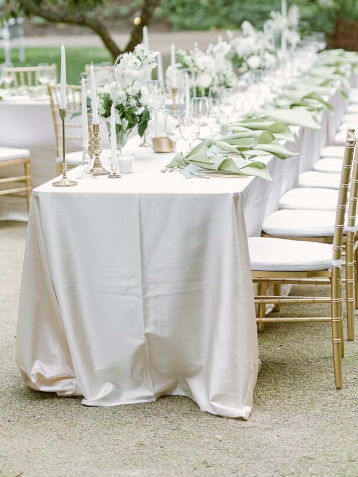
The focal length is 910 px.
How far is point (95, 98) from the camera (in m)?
4.074
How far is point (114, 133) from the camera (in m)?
4.158
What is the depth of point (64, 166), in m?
3.861
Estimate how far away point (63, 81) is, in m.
3.961
